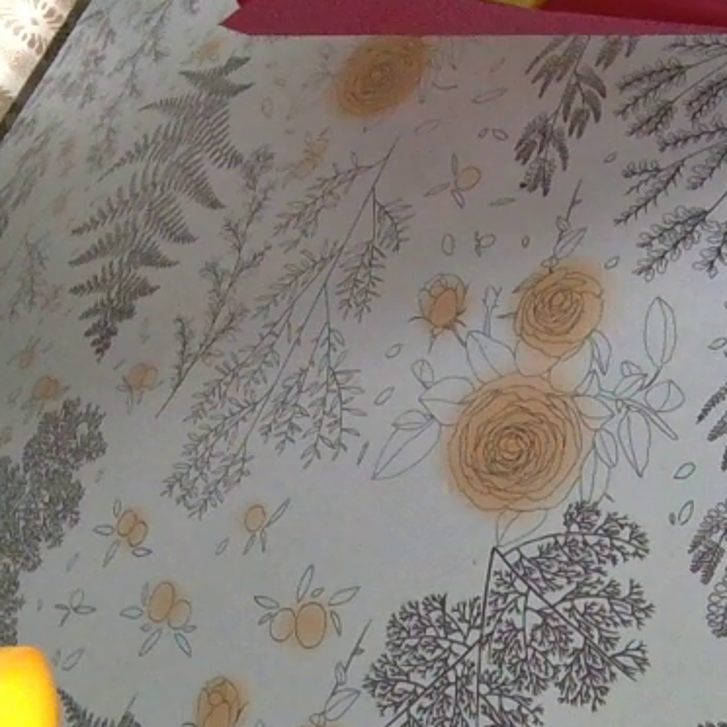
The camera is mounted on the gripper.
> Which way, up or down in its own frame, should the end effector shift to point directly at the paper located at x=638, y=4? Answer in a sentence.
It's up in the gripper's frame.
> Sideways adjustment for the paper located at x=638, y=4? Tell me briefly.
Estimate: 56 millimetres to the right.
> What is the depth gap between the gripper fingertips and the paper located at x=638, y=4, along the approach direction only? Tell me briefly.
156 millimetres from the fingertips.
